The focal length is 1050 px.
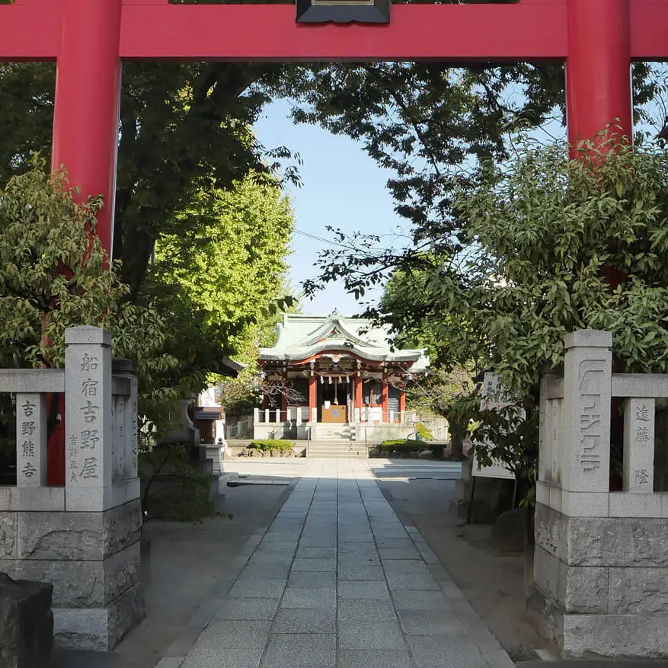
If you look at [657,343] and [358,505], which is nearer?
[657,343]

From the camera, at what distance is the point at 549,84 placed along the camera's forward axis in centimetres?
1422

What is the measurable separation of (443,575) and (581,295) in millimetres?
4556

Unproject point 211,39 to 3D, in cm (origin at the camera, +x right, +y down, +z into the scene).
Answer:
(-109, -262, 919)

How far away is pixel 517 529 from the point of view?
1321 cm

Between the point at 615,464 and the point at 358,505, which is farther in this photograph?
the point at 358,505

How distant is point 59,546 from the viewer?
24.6ft

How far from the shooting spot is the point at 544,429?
27.0ft

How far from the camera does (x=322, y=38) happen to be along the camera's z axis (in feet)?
30.4

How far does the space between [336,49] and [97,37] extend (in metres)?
2.11

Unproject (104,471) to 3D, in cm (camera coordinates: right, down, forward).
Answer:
(-162, 96, 753)

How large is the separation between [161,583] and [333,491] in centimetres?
1301

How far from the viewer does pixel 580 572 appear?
7.22 metres

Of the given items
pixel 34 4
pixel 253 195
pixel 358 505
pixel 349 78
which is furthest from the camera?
pixel 253 195

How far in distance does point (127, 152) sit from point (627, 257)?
25.5ft

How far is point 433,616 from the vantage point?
9248mm

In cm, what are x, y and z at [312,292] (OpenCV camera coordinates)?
(-30, -58, 1464)

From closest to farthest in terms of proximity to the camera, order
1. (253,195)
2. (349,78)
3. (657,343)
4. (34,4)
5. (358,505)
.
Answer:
1. (657,343)
2. (34,4)
3. (349,78)
4. (358,505)
5. (253,195)

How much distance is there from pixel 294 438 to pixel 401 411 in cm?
479

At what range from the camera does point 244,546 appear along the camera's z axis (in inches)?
527

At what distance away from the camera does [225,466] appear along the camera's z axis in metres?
34.1

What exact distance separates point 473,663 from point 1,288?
181 inches

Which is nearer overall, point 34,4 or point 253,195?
point 34,4
